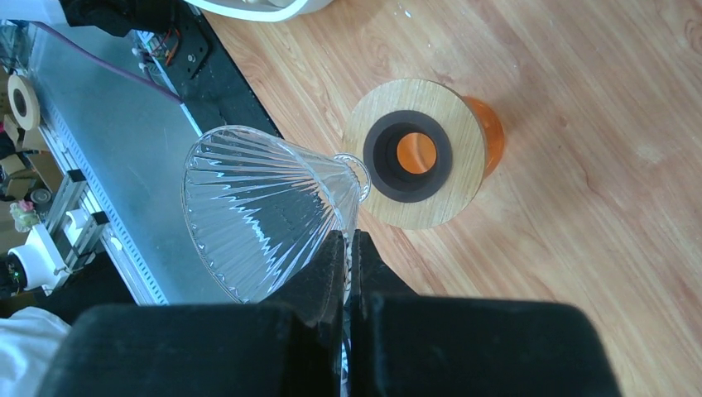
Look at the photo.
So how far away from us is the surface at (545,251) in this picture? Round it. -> 0.34 metres.
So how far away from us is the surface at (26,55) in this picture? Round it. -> 0.78 metres.
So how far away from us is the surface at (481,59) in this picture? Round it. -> 0.33 metres.
